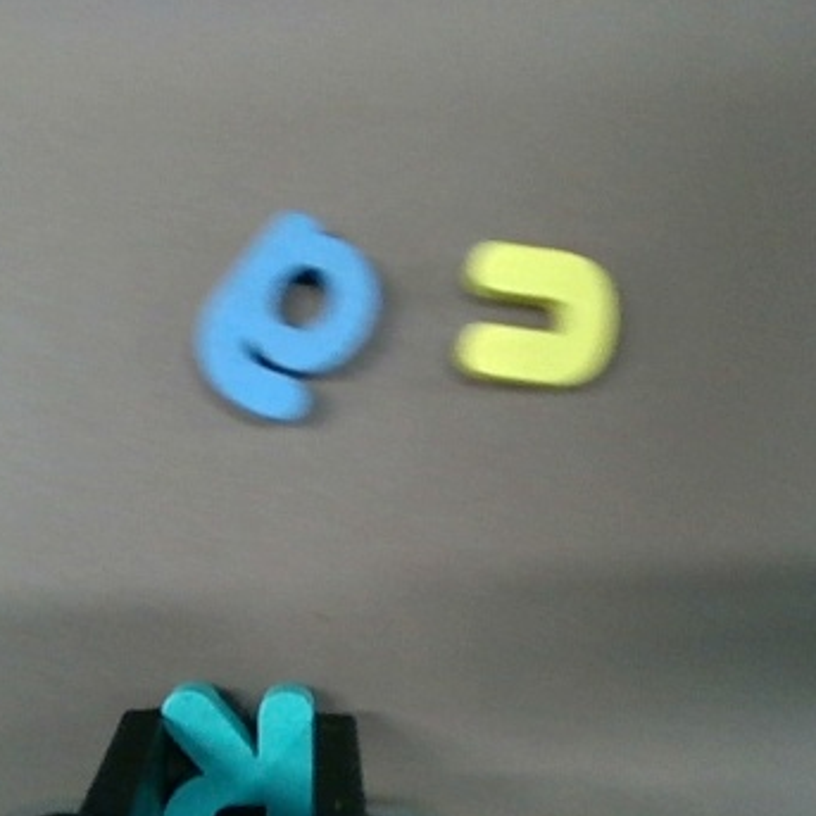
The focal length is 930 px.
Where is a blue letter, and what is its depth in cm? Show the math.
Pixel: (258, 355)
Edge pixels: (226, 396), (347, 243)
Apparent span = √((347 - 226)² + (396 - 243)²) = 195 px
Real span ≈ 3.3 cm
Distance from the camera = focal length · real span / apparent span = 930 · 3.3 / 195 = 15.7 cm
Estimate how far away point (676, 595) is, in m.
0.16
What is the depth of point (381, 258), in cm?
16.6
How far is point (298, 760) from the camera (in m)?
0.15
